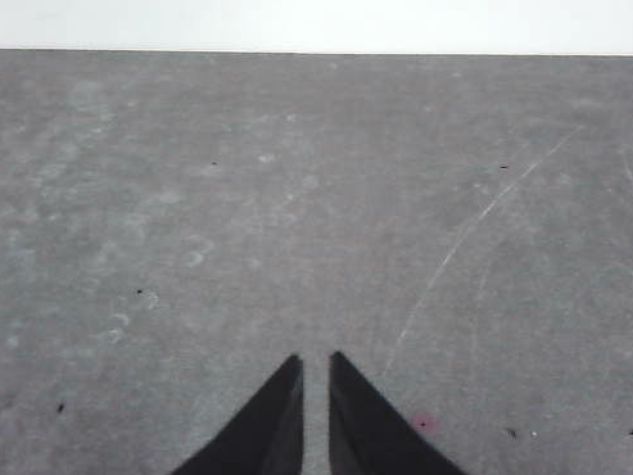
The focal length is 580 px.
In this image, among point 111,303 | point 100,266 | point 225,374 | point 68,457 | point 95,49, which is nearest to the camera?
point 68,457

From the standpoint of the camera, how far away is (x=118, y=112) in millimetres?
539

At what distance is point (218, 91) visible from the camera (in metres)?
0.59

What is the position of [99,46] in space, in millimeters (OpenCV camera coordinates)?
(-258, -227, 688)

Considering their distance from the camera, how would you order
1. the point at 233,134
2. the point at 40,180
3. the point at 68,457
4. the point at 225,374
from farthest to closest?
the point at 233,134
the point at 40,180
the point at 225,374
the point at 68,457

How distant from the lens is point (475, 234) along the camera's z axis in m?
0.38

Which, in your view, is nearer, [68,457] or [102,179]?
[68,457]

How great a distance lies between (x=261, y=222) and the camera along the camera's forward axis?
0.39 m

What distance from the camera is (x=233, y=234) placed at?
0.37 m

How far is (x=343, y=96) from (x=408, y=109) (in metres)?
0.07

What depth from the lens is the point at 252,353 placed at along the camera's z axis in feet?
0.94

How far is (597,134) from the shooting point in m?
0.51

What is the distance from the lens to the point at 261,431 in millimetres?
89

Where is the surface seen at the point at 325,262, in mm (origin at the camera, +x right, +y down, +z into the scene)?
(5, 15, 350)

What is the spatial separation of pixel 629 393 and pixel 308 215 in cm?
21.3

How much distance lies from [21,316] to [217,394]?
121 millimetres

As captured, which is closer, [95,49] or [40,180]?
[40,180]

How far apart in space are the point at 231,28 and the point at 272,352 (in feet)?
1.62

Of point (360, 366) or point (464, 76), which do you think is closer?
point (360, 366)

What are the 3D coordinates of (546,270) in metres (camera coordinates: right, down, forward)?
(0.137, 0.020, 0.347)

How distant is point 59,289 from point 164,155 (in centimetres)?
17.1

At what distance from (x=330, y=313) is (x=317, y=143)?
21.7 centimetres

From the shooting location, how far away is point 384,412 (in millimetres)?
94
